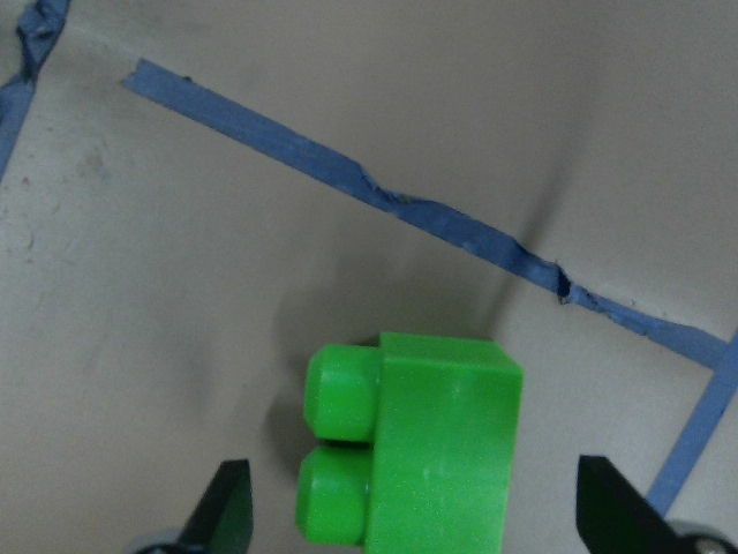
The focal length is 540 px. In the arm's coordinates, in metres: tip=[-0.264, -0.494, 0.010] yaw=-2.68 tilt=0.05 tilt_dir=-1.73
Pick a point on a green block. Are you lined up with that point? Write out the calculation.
Green block: at (423, 406)
Where the gripper would land: (410, 470)
Gap right in the picture ≈ 0.002 m
Gap up in the picture ≈ 0.025 m
Picture right, in the arm's axes = (cos(yaw), sin(yaw)) = (cos(-2.68), sin(-2.68)) = (-0.895, -0.445)
Picture up, in the arm's axes = (-sin(yaw), cos(yaw)) = (0.445, -0.895)
Move = gap right × picture right + gap up × picture up = 0.002 × (-0.895, -0.445) + 0.025 × (0.445, -0.895) = (0.009, -0.023) m
New position = tip + move = (-0.264, -0.494) + (0.009, -0.023) = (-0.255, -0.517) m
Length of the move = √(0.009² + (-0.023)²) = 0.025 m
Lined up (within 0.02 m)? 0.025 ≥ 0.02, so no
